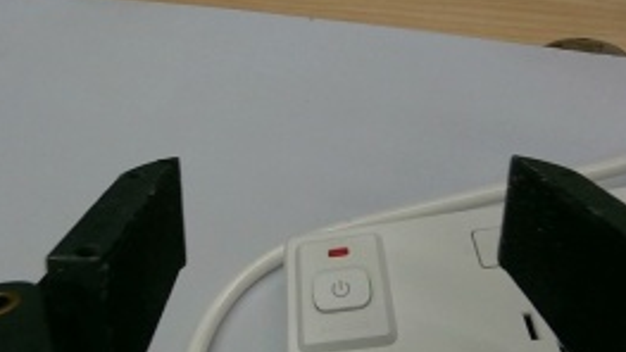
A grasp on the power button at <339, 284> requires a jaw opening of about 17mm.
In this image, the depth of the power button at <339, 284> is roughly 162mm.
